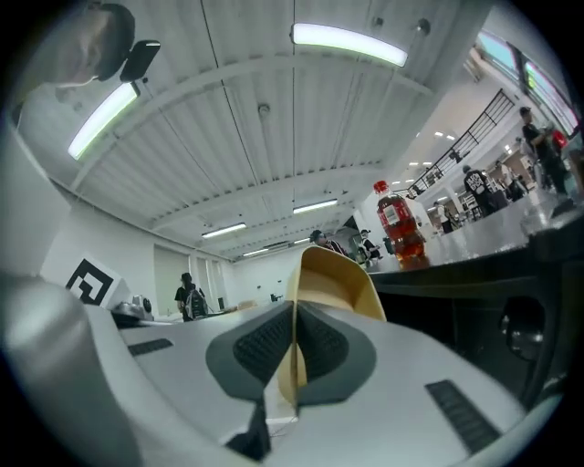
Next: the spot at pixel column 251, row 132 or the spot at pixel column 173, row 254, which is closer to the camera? spot at pixel column 251, row 132
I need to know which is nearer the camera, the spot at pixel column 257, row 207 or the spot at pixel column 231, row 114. spot at pixel column 231, row 114
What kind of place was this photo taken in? It was taken in a large, bright indoor space with a white ceiling and long ceiling lights.
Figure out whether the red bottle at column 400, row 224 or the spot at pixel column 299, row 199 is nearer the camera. red bottle at column 400, row 224
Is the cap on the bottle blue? No, the cap is red.
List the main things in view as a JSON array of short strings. ["bottle", "gripper fingers", "yellowish curved object", "people", "ceiling lights", "black and white sign", "table", "screens"]
